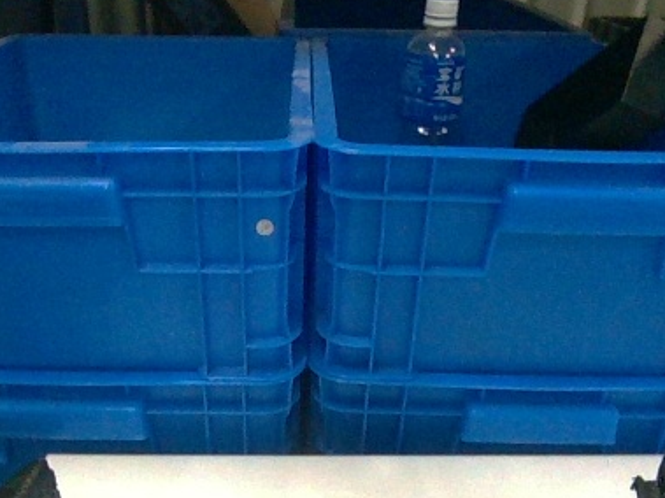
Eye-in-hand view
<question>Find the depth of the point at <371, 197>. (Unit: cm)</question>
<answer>About 41.2 centimetres.</answer>
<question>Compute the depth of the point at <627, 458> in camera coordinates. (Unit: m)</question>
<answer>About 0.479 metres.</answer>
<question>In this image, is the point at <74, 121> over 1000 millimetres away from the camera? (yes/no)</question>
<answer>No.</answer>
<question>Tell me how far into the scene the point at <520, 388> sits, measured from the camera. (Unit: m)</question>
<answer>About 0.466 metres.</answer>
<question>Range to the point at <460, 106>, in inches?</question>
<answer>About 29.0 inches.</answer>
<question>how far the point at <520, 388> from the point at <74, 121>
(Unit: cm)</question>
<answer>About 56.3 centimetres.</answer>
